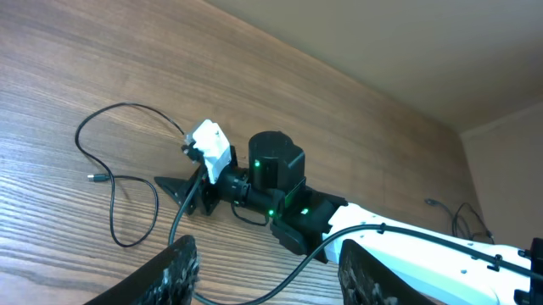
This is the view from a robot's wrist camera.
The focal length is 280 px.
Operator: Point column 337, row 33 is how far from the camera in metres?
Robot: 0.719 m
Operator: Estimate the distance between the camera and point column 425, row 154. Use metres.
Robot: 0.884 m
Operator: Estimate the distance that separates point column 425, row 154 and point column 402, row 170. Use metres.
Robot: 0.159 m
Operator: How far is point column 452, row 158 from where the picture was taken in metres?
Robot: 0.964 m
Operator: Determine the additional camera distance of point column 402, row 170 over point column 413, row 231. Use metres.
Robot: 0.510 m
Operator: From the camera's point of view, is point column 393, row 228 more than 0.2 m away?
Robot: yes
Operator: Guess how far point column 103, row 237 is from the lens. Use metres.
Robot: 0.384 m
